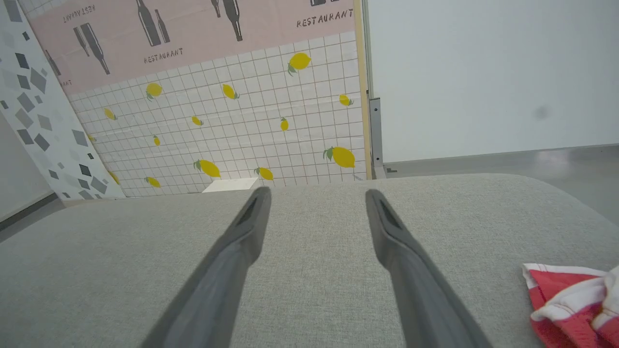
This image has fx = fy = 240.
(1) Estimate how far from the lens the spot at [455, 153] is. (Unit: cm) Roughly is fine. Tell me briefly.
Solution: From the viewpoint of this photo, the spot at [455, 153] is 92 cm away.
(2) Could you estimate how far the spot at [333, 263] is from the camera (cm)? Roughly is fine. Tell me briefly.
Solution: The estimated depth of the spot at [333, 263] from the camera is 25 cm.
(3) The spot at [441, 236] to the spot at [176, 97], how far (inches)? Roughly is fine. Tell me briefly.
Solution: A string stretched from the spot at [441, 236] to the spot at [176, 97] would measure 36 in.
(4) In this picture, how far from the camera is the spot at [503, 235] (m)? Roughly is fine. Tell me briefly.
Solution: The estimated depth of the spot at [503, 235] from the camera is 0.26 m.
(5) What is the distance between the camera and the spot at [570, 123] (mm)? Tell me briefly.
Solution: The distance between the lens and the spot at [570, 123] is 791 mm.
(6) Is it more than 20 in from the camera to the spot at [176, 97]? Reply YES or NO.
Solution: YES
